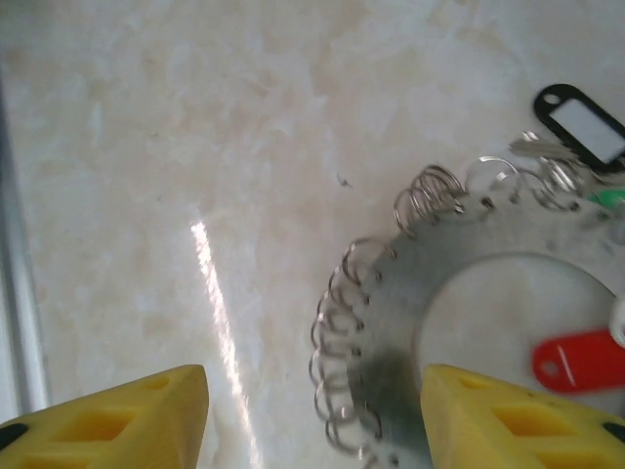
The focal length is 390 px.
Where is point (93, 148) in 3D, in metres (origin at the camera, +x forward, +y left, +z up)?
(0.214, 0.123, 0.051)

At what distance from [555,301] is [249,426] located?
0.142m

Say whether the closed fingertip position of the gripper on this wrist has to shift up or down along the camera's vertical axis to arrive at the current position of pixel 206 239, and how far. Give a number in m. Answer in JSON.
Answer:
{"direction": "up", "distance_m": 0.035}

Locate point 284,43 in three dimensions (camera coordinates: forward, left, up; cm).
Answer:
(20.1, 1.5, 10.3)

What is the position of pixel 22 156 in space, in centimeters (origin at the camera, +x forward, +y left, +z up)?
(22.2, 17.0, 4.8)

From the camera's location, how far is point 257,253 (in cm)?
18.5

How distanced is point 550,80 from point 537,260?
83 millimetres

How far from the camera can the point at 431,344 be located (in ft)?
0.536

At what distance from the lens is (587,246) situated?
0.158m

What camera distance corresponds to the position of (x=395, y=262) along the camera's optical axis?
0.171m

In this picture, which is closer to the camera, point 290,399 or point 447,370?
point 447,370

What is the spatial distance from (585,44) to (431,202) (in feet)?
0.328

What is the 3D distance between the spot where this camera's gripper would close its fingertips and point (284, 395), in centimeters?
8.7

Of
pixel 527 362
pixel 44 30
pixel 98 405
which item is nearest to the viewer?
pixel 98 405

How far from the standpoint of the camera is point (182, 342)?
18.5cm

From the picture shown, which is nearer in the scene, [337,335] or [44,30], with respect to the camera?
[337,335]

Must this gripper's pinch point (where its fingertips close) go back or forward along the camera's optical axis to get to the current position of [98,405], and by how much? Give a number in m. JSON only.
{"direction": "back", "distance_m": 0.022}

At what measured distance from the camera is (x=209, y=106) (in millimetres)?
204

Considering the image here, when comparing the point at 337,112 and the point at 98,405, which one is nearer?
the point at 98,405

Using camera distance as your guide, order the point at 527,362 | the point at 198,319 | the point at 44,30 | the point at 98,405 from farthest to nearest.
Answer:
the point at 44,30
the point at 198,319
the point at 527,362
the point at 98,405

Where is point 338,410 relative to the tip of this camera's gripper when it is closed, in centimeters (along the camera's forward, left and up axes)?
(7.3, -1.0, -3.9)

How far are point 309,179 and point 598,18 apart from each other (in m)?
0.150

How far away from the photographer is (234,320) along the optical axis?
182 millimetres

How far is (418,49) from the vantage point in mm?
187

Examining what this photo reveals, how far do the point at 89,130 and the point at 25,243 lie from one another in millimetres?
73

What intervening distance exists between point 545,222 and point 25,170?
0.898 ft

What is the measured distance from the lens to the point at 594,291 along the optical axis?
15.5 centimetres
